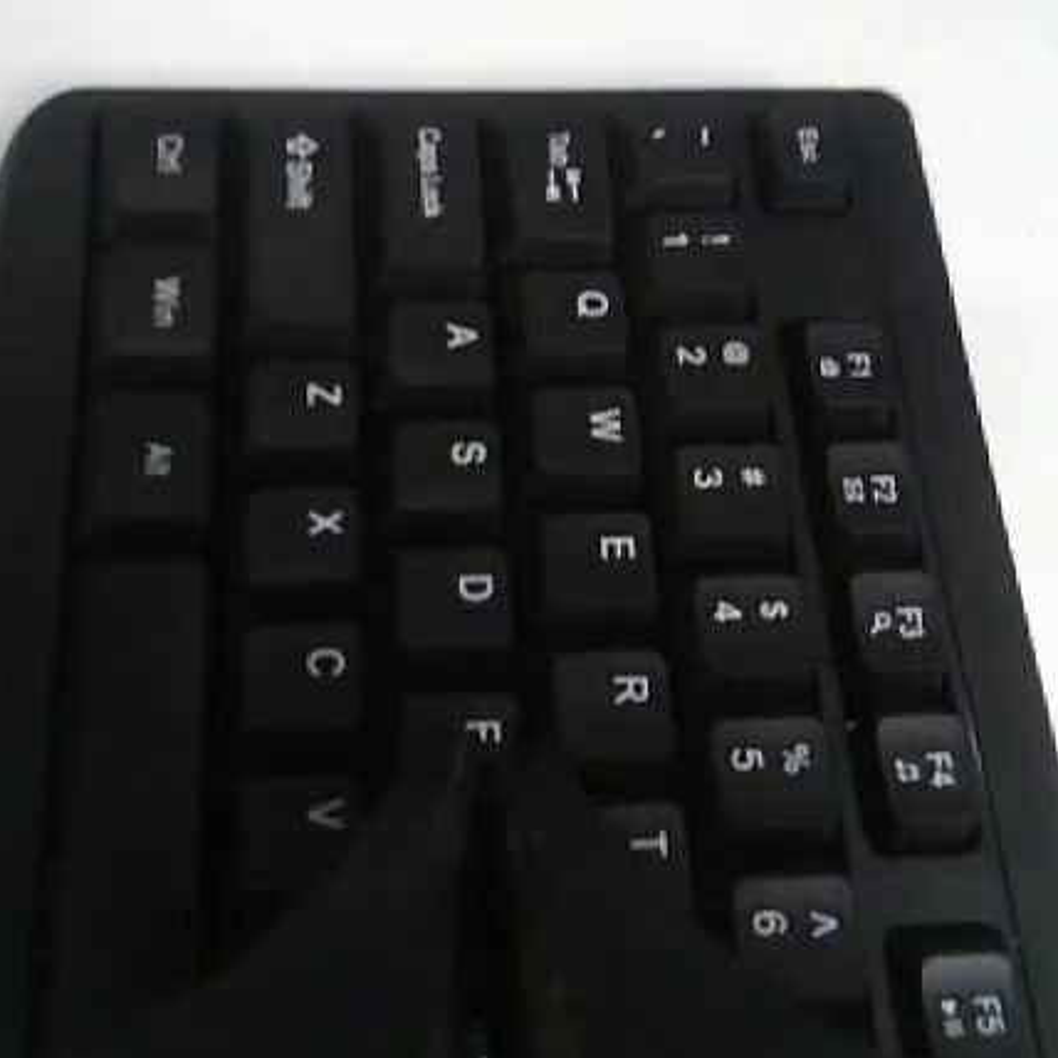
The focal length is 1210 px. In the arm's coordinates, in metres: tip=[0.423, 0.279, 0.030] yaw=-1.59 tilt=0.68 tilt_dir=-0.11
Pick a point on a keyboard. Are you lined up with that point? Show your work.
Keyboard: at (171, 520)
Spot straight below the gripper: (460, 895)
Error right in the image ≈ -0.037 m
Error up in the image ≈ 0.045 m
Image right, in the arm's axes = (cos(yaw), sin(yaw)) = (cos(-1.59), sin(-1.59)) = (-0.019, -1.000)
Image up, in the arm's axes = (-sin(yaw), cos(yaw)) = (1.000, -0.019)
Move = error right * image right + error up * image up = -0.037 * (-0.019, -1.000) + 0.045 * (1.000, -0.019) = (0.046, 0.036) m
New position = tip + move = (0.423, 0.279) + (0.046, 0.036) = (0.469, 0.315) m
Distance to move = sqrt(0.046^2 + 0.036^2) = 0.058 m
Lined up (within 0.02 m)? 0.058 >= 0.02, so no
